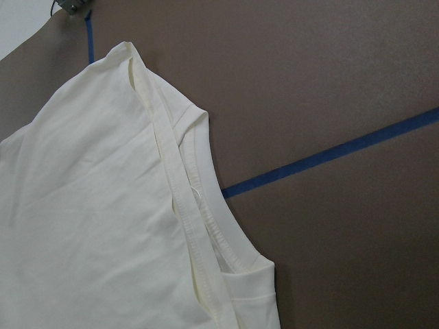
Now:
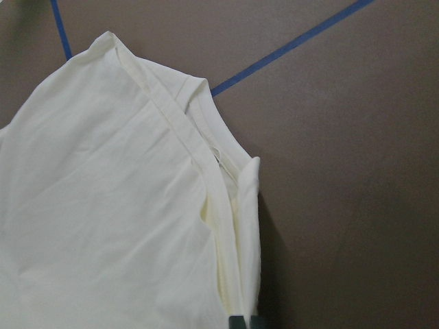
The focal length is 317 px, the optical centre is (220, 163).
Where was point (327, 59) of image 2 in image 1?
[371, 190]
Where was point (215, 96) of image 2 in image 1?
[226, 199]
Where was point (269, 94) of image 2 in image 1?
[289, 218]
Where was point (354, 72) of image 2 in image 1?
[404, 222]
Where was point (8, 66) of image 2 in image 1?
[43, 101]
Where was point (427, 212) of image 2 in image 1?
out of view
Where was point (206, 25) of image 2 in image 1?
[233, 99]
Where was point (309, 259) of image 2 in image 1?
out of view
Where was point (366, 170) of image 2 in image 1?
out of view
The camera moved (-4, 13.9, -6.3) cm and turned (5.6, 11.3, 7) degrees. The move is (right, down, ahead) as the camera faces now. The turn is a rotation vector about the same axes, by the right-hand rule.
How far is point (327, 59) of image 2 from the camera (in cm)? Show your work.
In image 1: (371, 190)
Lens distortion: small
With the camera's turn undone = (371, 190) rotated by (-5.6, -11.3, -7) degrees = (305, 205)
Disparity in y = 205 - 59 = 146 px
Pixels from centre = 205 - 163 = 42 px
Depth = (focal length * move down - pixels from centre * move ahead) / disparity = (317 * 13.9 - 42 * (-6.3)) / 146 = (4406.3 - (-264.6)) / 146 = 4670.9 / 146 = 32.0 cm
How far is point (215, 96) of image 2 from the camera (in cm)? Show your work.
In image 1: (226, 199)
Lens distortion: small
With the camera's turn undone = (226, 199) rotated by (-5.6, -11.3, -7) degrees = (169, 234)
Disparity in y = 234 - 96 = 138 px
Pixels from centre = 234 - 163 = 71 px
Depth = (focal length * move down - pixels from centre * move ahead) / disparity = (317 * 13.9 - 71 * (-6.3)) / 138 = (4406.3 - (-447.3)) / 138 = 4853.6 / 138 = 35.2 cm
